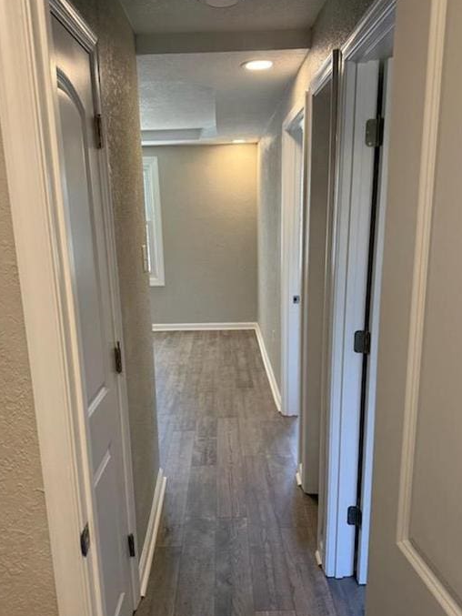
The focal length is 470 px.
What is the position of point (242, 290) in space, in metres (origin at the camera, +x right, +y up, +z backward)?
(0.15, 0.23, -6.34)

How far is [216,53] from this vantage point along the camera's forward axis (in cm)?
229

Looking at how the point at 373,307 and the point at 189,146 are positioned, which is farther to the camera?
the point at 189,146

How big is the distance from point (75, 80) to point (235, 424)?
277 cm

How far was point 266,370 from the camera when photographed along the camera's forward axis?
15.5 ft

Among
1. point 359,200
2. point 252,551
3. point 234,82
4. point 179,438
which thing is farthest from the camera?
point 179,438

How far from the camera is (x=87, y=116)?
147 centimetres

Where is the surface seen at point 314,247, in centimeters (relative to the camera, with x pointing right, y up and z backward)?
(42, 31, -239)

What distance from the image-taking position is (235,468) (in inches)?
117

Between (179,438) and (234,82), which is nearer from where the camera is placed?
(234,82)

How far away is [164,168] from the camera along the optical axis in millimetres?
6018

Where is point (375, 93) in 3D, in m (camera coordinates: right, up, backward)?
(0.51, 0.76, -1.69)

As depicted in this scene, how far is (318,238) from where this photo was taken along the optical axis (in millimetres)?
2383

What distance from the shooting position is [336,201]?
179 centimetres

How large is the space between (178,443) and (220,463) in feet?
1.36

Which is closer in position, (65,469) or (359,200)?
(65,469)

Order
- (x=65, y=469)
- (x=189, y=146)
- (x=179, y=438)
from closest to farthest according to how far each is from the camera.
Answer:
(x=65, y=469) → (x=179, y=438) → (x=189, y=146)

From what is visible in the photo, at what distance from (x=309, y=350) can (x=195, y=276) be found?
3970mm

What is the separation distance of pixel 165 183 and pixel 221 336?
6.92 ft

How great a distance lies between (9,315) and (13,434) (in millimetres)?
222

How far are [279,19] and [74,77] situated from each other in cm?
124

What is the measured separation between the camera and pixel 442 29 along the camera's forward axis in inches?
27.8

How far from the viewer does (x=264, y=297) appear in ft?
17.2
